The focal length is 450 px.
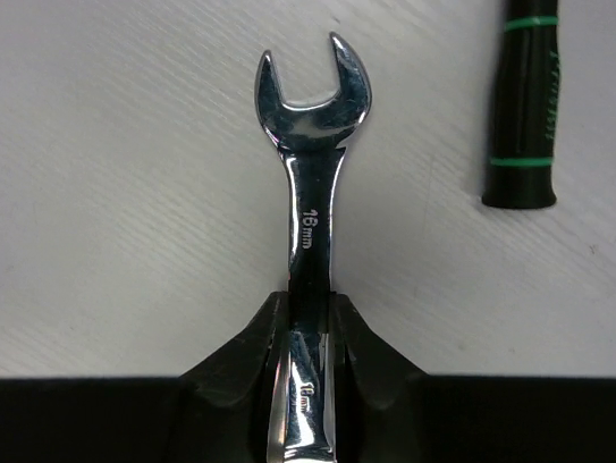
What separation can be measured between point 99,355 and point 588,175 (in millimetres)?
171

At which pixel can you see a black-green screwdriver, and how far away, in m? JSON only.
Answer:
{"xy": [523, 107], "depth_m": 0.114}

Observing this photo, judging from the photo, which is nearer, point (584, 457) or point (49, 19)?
point (584, 457)

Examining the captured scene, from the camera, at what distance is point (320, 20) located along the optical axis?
122 millimetres

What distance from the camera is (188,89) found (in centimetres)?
12.8

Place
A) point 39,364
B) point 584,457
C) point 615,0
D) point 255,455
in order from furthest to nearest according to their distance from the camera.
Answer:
point 39,364 > point 615,0 > point 255,455 > point 584,457

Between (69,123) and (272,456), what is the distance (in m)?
0.110

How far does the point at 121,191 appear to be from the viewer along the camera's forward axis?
13.8cm

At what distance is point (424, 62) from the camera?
124 millimetres

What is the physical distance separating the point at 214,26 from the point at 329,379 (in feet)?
0.370

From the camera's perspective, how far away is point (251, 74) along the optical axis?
0.126 metres

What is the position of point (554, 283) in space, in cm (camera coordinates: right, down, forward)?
(7.9, 1.7, 14.2)

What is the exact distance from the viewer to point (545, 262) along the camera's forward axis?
0.140 metres

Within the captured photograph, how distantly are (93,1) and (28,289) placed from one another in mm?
95

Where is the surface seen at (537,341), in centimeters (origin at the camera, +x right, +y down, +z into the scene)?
(7.7, 3.7, 14.9)

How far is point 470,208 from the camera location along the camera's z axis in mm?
136

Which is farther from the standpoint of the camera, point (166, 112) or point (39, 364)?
point (39, 364)

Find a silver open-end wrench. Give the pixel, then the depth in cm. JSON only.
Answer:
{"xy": [311, 119], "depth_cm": 12.8}

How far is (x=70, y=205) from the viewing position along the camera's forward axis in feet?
0.461
